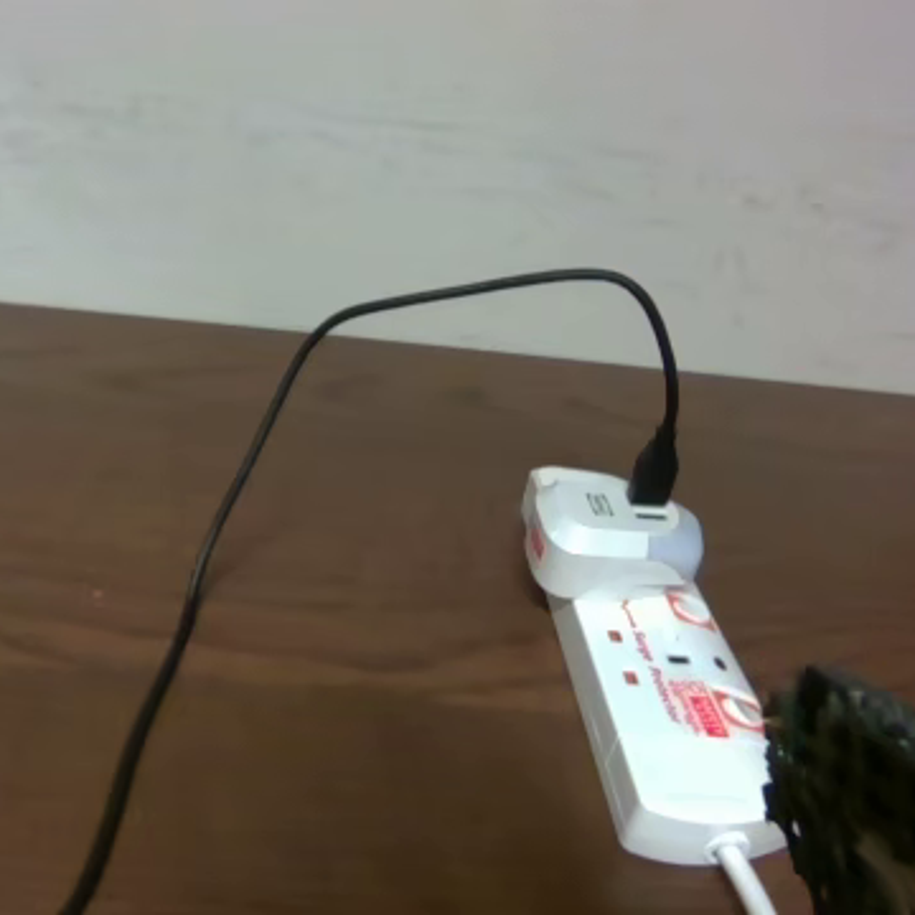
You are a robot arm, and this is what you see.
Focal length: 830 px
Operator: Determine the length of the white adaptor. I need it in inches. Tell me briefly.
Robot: 6.1in or so.
